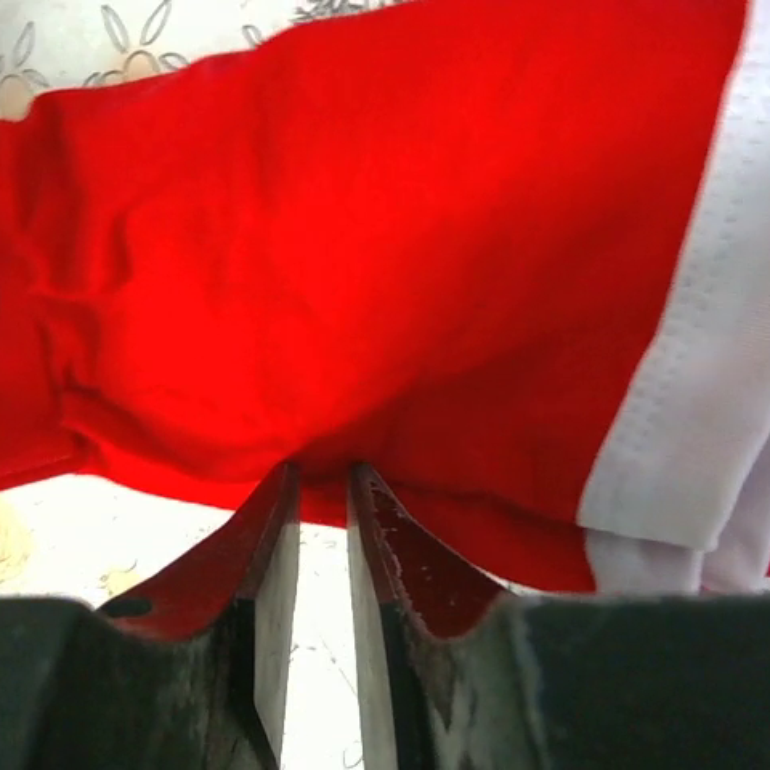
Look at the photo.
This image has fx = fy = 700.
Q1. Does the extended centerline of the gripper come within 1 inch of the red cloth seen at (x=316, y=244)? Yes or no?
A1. no

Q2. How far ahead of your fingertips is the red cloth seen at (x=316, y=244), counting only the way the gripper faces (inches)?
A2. 1 inch

